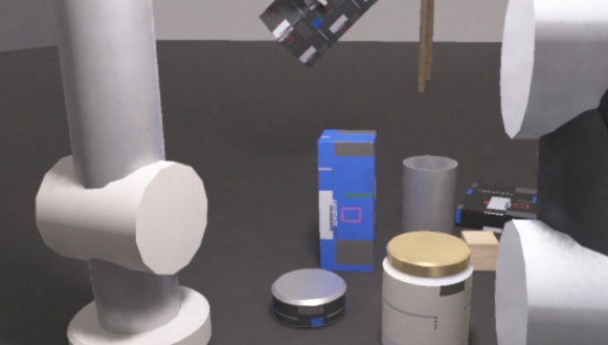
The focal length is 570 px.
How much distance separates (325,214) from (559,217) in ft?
1.458

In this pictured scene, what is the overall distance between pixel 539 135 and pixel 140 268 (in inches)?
14.50

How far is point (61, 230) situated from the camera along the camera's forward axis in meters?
0.537

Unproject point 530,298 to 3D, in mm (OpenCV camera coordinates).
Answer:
(115, 64, 282)

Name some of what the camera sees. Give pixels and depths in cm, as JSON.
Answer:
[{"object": "jar", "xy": [426, 299], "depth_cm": 51.5}, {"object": "box", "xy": [316, 19], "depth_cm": 89.5}, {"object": "mug", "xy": [428, 194], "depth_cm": 83.1}]

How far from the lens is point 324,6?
885mm

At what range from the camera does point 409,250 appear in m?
0.540

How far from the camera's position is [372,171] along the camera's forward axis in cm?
70.8

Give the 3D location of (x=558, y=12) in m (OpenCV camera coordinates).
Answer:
(0.129, -0.081, 0.286)

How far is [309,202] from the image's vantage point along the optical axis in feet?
3.347

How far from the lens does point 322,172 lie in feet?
2.359

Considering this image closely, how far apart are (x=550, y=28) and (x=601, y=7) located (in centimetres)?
2.7

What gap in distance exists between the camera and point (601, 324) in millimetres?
275

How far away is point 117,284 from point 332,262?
294 millimetres

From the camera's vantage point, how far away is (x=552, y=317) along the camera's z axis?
279mm
